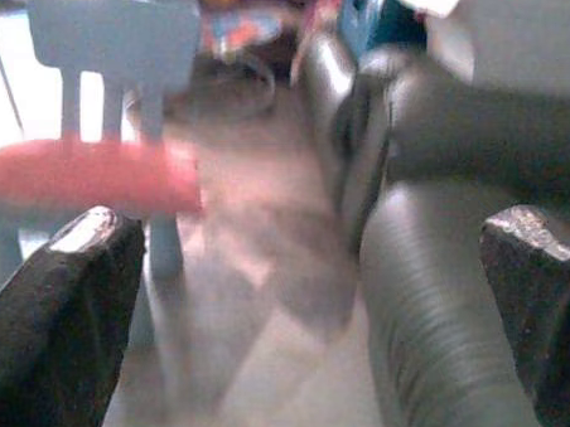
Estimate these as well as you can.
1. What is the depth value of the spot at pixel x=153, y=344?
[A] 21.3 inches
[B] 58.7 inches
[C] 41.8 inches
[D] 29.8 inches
C
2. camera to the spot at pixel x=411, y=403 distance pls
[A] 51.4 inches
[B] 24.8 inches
B
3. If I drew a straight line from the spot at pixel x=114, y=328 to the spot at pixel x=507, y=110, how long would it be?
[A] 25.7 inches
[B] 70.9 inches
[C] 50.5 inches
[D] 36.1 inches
D
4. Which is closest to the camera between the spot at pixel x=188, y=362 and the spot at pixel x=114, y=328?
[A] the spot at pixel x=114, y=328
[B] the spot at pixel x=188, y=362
A
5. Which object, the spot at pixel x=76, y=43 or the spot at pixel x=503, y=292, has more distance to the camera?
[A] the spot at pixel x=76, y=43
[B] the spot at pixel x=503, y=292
A
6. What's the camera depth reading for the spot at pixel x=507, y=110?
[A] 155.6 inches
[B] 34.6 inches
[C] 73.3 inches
B
